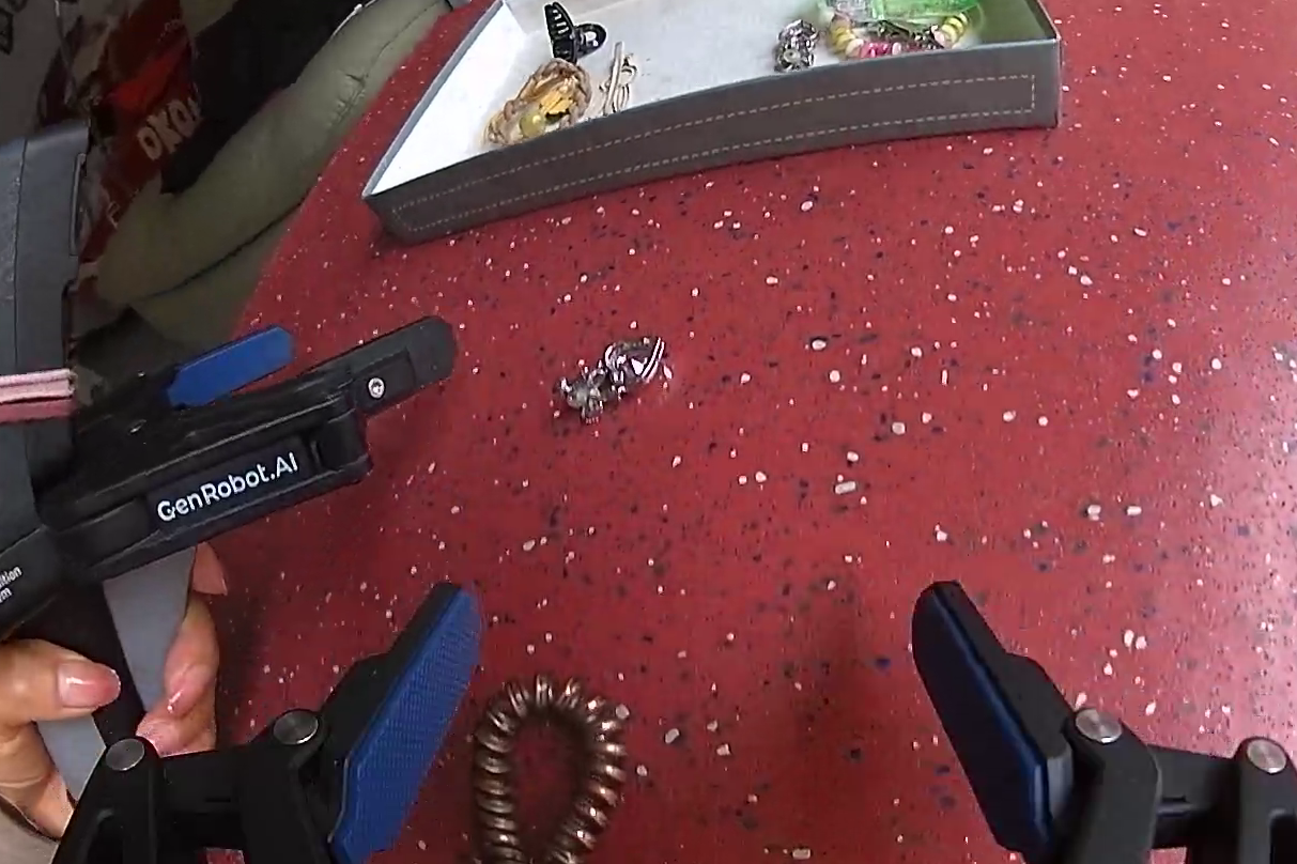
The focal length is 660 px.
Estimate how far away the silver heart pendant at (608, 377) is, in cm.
19.9
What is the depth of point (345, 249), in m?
0.328
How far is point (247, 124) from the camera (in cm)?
91.6
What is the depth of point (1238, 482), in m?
0.121
